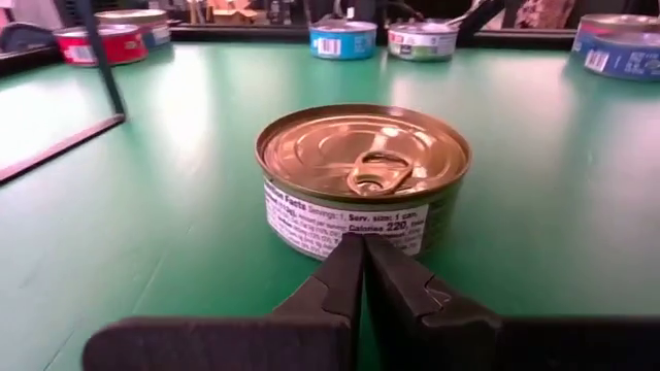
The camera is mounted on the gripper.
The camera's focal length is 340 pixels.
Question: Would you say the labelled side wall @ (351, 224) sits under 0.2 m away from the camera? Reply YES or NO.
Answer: YES

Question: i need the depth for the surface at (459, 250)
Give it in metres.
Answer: 0.125 m

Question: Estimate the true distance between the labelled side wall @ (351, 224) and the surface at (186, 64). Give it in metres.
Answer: 0.362 m

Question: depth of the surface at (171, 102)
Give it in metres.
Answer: 0.275 m

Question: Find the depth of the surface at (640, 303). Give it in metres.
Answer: 0.106 m

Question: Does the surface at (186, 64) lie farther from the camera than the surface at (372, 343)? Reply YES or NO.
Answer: YES

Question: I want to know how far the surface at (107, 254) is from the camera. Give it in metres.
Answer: 0.121 m

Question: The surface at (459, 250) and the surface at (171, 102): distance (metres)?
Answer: 0.253 m

